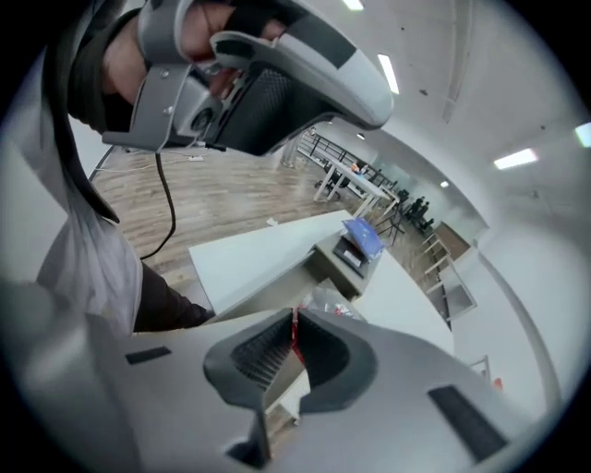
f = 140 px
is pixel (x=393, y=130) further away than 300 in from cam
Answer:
no
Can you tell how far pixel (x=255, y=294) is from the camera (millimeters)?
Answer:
152
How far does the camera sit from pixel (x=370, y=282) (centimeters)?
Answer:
34.0
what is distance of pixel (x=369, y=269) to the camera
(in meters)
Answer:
0.246
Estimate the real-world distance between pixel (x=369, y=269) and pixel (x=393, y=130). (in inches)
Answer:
186.8
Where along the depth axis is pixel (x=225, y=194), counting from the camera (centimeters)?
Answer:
148.9
